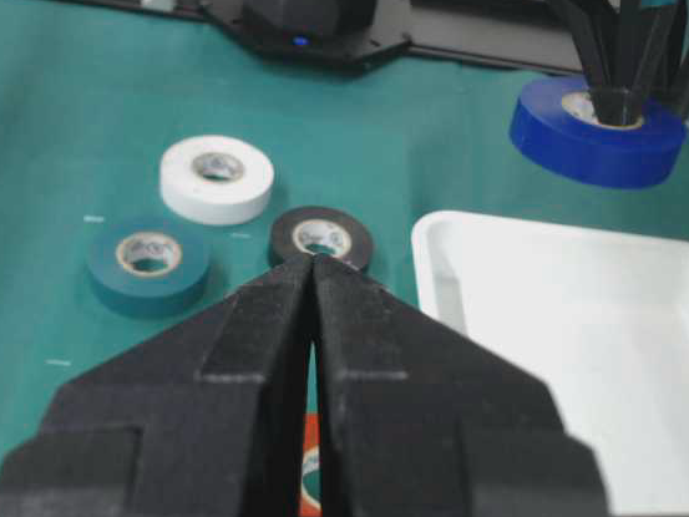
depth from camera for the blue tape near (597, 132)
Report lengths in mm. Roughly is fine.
Approximately 349 millimeters.
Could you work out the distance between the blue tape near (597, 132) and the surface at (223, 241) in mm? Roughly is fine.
Approximately 259 millimeters.
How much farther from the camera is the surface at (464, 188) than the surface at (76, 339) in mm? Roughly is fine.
Approximately 172 millimeters.
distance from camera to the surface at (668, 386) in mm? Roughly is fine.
Approximately 491 millimeters.
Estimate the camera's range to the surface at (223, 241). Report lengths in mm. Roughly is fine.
Approximately 524 millimeters.
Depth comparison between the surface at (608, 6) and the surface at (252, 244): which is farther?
The surface at (252, 244).
